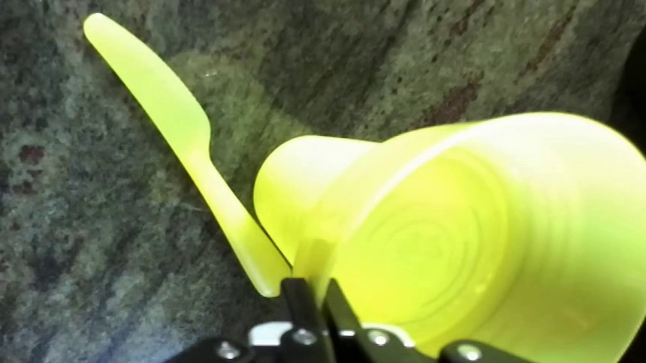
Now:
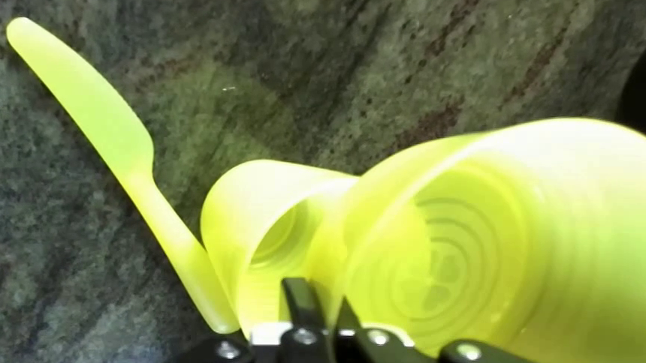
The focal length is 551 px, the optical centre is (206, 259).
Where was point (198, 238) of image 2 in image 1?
[249, 210]
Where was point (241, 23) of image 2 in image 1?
[288, 11]
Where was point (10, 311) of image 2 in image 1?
[83, 282]
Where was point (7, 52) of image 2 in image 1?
[83, 45]
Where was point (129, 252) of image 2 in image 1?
[187, 225]
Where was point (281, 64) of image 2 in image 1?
[322, 47]
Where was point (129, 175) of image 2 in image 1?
[188, 154]
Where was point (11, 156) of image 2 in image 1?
[85, 140]
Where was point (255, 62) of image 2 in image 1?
[300, 47]
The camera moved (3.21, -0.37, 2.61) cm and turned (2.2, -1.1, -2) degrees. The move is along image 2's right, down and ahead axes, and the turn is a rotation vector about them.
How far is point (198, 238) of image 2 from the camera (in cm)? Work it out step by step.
Same point in image 1: (249, 210)
Lens distortion: small
With the camera's turn undone = (249, 210) rotated by (-2.2, 1.1, 2) degrees = (261, 233)
Parallax in x = 261 - 198 = 63 px
Pixels from centre = 261 - 206 = 55 px
Depth = (focal length × move right - pixels from centre × move ahead) / parallax = (551 × 3.21 - 55 × 2.61) / 63 = (1768.71 - 143.55) / 63 = 1625.16 / 63 = 25.8 cm
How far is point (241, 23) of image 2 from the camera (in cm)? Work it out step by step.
Same point in image 1: (288, 11)
Lens distortion: small
With the camera's turn undone = (288, 11) rotated by (-2.2, 1.1, 2) degrees = (306, 38)
Parallax in x = 306 - 241 = 65 px
Pixels from centre = 306 - 206 = 100 px
Depth = (focal length × move right - pixels from centre × move ahead) / parallax = (551 × 3.21 - 100 × 2.61) / 65 = (1768.71 - 261) / 65 = 1507.71 / 65 = 23.2 cm
